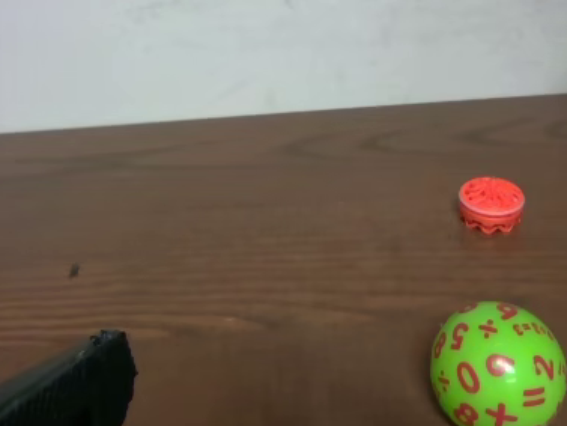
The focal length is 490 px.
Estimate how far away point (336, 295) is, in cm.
33.9
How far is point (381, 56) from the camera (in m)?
0.576
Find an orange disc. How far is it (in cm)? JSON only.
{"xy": [491, 196], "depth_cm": 39.1}
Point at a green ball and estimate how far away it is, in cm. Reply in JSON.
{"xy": [497, 351], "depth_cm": 21.7}
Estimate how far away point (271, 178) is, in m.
0.476
